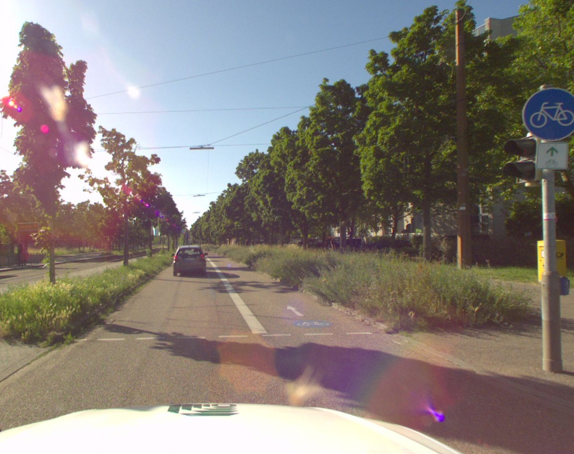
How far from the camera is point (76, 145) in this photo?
9.90 m

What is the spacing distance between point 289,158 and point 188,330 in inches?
1038

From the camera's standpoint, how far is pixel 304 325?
26.0 feet

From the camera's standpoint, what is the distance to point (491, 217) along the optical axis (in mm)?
54984

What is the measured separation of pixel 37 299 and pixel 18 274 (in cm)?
1742

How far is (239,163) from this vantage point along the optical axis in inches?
2698

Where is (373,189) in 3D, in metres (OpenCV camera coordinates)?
(3.83, -1.73, 21.40)

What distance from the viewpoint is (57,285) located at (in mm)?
9684

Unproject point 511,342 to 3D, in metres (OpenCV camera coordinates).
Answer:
(3.06, 1.63, 6.72)

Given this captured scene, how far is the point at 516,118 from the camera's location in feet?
18.1

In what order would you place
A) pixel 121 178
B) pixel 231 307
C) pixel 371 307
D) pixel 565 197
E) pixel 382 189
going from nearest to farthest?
1. pixel 371 307
2. pixel 231 307
3. pixel 121 178
4. pixel 382 189
5. pixel 565 197

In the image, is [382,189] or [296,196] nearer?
[382,189]

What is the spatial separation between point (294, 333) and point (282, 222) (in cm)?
4762

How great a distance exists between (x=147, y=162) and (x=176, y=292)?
8.29 m

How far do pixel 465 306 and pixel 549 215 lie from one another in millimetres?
39324

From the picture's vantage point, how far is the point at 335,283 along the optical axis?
10.1 metres

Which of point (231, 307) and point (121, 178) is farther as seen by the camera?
point (121, 178)

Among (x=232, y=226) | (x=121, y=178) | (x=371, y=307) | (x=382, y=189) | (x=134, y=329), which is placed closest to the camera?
(x=134, y=329)

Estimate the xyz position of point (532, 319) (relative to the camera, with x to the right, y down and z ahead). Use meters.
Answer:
(4.11, 1.60, 8.36)

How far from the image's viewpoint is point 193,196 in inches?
2134

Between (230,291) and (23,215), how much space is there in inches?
2037

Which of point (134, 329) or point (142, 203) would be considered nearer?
point (134, 329)

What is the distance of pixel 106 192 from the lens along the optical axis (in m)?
18.5
